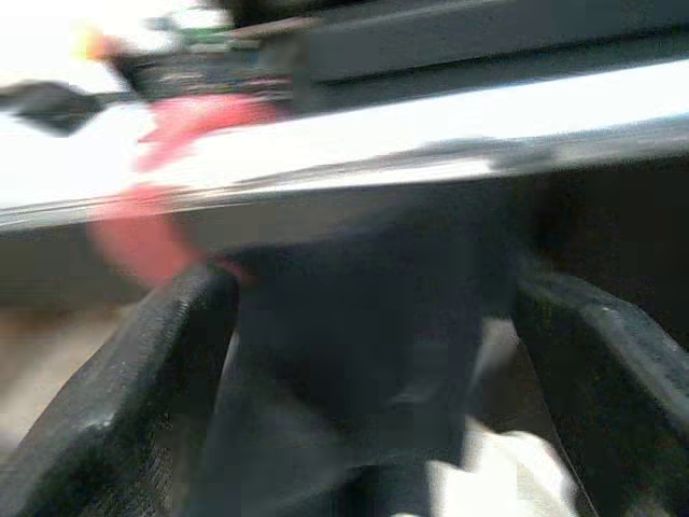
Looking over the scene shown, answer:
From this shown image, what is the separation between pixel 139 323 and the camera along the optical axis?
0.07m

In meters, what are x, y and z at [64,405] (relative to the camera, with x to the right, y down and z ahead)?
(-0.036, 0.019, 0.055)

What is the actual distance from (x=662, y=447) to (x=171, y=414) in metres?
0.07

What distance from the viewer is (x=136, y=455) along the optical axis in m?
0.06

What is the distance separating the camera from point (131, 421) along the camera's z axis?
5.5 centimetres

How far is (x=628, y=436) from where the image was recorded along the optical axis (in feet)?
0.20

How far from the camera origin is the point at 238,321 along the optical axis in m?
0.10

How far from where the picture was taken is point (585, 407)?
0.07 m

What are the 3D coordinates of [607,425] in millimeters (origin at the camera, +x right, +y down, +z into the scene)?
(39, 26, 66)

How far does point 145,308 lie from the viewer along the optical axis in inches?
2.76

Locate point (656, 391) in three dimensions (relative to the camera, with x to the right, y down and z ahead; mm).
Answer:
(40, 18, 57)

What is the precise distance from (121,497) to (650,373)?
7.2cm

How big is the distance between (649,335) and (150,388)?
7.2 centimetres

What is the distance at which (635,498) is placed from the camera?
6.2 centimetres

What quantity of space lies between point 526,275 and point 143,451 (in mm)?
77

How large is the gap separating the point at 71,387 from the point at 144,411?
0.01 m

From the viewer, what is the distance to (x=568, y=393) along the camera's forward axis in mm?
77

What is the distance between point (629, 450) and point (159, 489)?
0.217 feet
